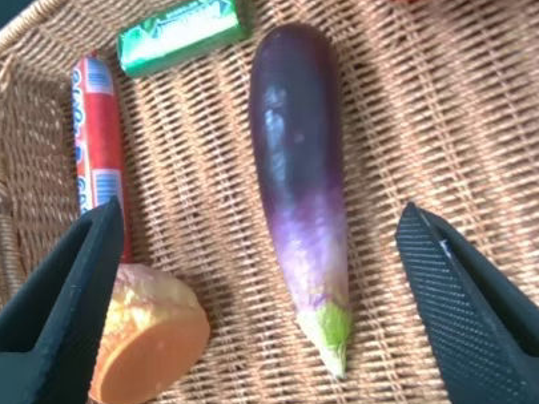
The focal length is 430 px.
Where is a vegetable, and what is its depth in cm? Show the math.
Pixel: (293, 104)
Endpoints: (290, 24), (306, 334)
Size in pixels = √((306 - 290)² + (334 - 24)²) = 310 px
Real size ≈ 15.0 cm
Distance from the camera = focal length · real size / size in pixels = 430 · 15.0 / 310 = 20.8 cm
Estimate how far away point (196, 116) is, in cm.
26.9
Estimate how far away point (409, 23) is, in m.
0.212
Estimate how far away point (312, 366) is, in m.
0.234
